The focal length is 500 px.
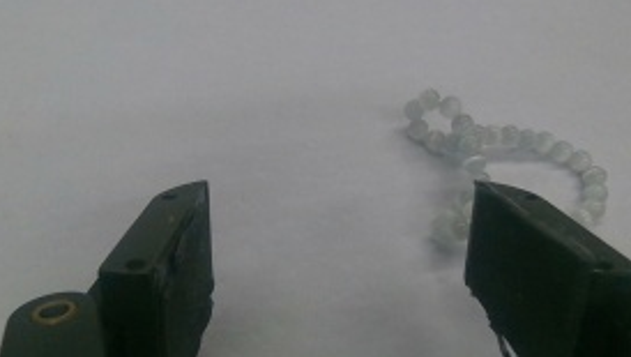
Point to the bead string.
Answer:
(510,137)

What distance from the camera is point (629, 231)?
0.142 m

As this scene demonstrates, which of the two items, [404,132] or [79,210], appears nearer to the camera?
[79,210]

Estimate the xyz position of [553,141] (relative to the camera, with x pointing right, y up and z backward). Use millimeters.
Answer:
(71, 11, -154)

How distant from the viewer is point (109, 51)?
0.528 feet

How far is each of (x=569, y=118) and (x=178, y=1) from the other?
13.7cm

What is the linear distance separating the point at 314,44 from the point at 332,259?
8.0 cm

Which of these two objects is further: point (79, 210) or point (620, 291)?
point (79, 210)

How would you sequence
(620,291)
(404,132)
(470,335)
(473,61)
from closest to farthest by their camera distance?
1. (620,291)
2. (470,335)
3. (404,132)
4. (473,61)

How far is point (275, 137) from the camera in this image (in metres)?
0.148

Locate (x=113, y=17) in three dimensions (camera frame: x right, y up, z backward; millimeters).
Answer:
(-69, 55, -170)

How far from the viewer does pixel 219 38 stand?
0.556 ft

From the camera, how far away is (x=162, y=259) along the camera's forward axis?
0.069m

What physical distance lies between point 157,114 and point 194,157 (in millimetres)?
20

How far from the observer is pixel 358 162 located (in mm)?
146

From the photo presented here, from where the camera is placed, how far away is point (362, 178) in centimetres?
14.3

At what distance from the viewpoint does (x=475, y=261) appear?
0.098 meters

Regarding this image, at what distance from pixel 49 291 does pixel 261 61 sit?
95 mm
